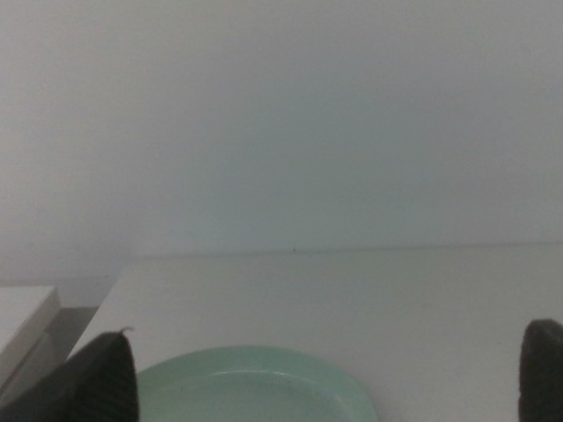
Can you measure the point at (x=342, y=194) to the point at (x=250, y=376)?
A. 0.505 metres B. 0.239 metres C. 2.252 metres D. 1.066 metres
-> B
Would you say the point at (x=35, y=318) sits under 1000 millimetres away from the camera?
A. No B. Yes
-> B
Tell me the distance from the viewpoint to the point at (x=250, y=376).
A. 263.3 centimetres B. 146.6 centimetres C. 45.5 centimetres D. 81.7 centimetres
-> C
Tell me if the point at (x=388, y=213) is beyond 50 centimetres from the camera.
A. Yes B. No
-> A
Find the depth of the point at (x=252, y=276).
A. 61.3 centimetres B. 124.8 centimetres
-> A
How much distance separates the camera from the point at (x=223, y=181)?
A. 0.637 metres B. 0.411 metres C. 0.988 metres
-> A
